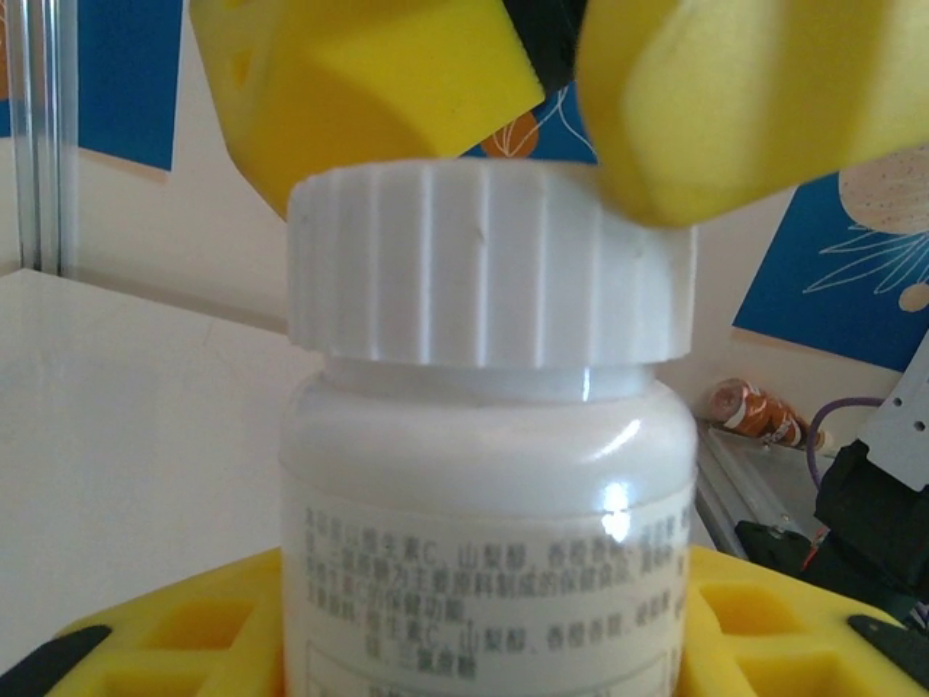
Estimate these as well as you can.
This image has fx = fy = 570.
Operator: To get the ribbed white cap at [486, 263] onto the white bottle, is the required image direction down or up?
A) up
B) down
Robot: B) down
Operator: Is the ribbed white cap at [486, 263] wider than a width of 0.9 centimeters?
A) Yes
B) No
Robot: A) Yes
